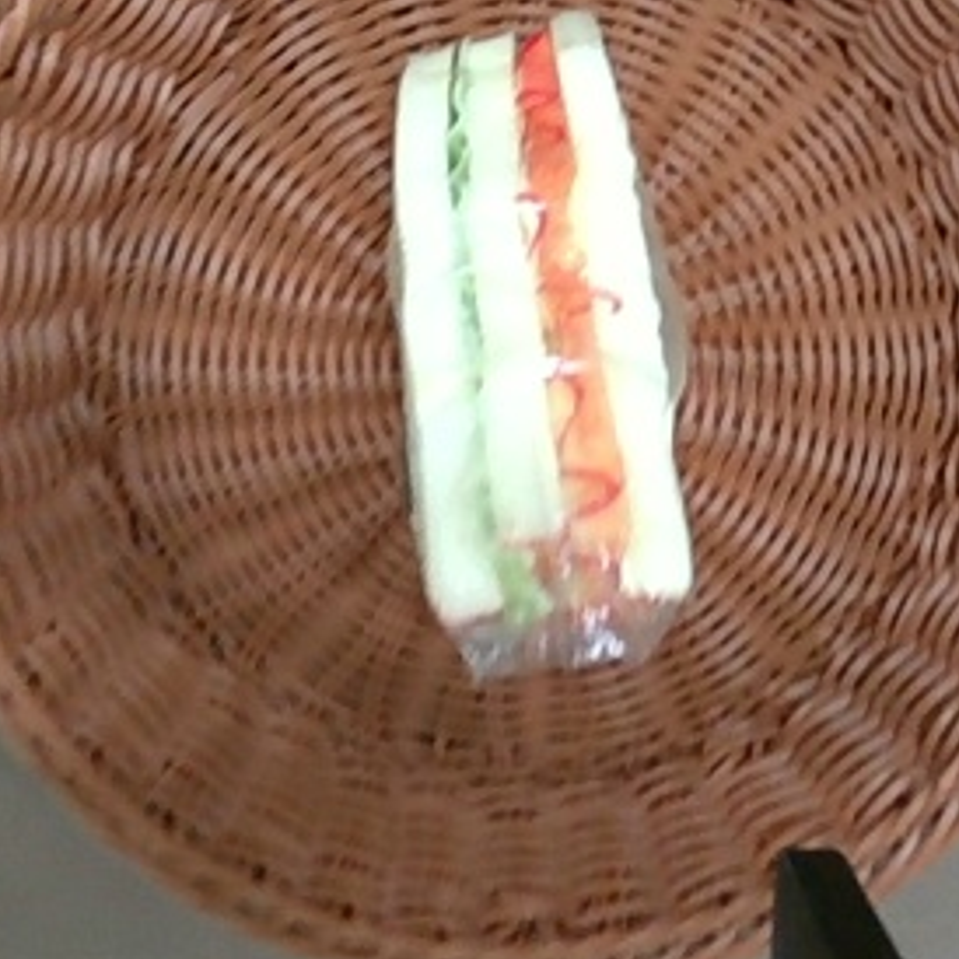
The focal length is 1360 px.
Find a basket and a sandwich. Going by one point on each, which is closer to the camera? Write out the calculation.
Basket: at (57, 558), depth ≈ 32.9 cm
Sandwich: at (544, 355), depth ≈ 26.2 cm
Compare the depths: 26.2 < 32.9
Answer: sandwich
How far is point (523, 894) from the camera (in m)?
0.325
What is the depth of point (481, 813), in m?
0.343
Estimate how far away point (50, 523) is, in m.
0.329
